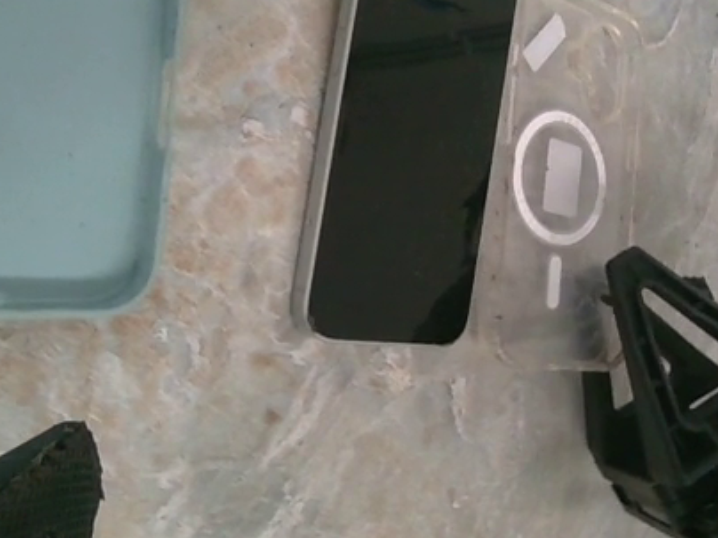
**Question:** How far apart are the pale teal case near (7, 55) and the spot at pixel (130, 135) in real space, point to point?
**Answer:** 31 millimetres.

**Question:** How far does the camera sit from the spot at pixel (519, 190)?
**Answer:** 271 millimetres.

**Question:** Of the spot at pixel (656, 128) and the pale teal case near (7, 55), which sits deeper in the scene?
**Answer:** The spot at pixel (656, 128).

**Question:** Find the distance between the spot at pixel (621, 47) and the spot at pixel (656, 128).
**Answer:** 50 millimetres.

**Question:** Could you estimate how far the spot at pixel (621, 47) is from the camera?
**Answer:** 310 millimetres.

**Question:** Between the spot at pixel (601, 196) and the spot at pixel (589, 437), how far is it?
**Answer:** 107 millimetres.

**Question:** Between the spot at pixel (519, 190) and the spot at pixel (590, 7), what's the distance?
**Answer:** 95 millimetres.

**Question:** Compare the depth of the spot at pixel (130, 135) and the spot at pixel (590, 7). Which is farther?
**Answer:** The spot at pixel (590, 7).

